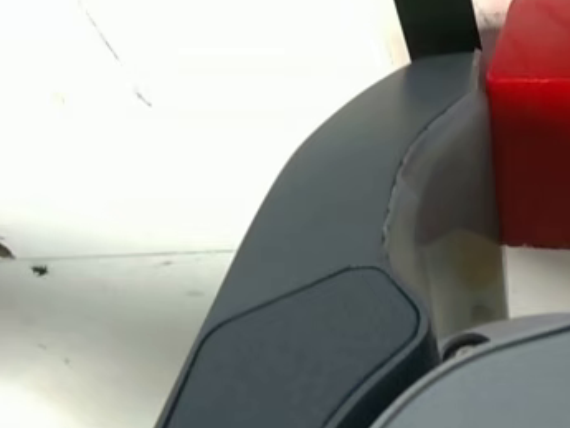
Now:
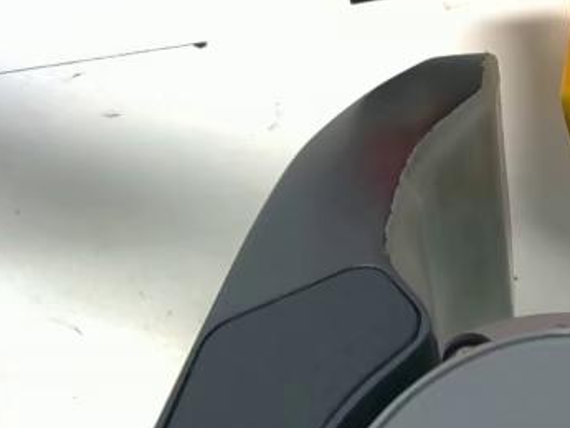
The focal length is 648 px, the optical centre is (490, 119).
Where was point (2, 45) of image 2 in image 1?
[91, 237]
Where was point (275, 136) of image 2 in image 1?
hidden
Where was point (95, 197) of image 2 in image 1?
[157, 352]
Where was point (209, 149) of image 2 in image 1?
hidden
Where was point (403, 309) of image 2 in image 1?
on the gripper
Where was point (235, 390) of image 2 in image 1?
on the gripper
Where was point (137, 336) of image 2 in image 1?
out of view
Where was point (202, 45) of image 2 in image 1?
hidden
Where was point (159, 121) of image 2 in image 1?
hidden
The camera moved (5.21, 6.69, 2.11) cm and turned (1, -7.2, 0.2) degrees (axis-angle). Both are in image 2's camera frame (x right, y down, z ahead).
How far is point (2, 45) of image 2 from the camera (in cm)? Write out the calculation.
Same point in image 1: (91, 237)
Lens distortion: too large to triangulate
Depth ≈ 20.4 cm
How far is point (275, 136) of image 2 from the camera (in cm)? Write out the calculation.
Same point in image 1: hidden, so can't triangulate
Depth ≈ 20.5 cm
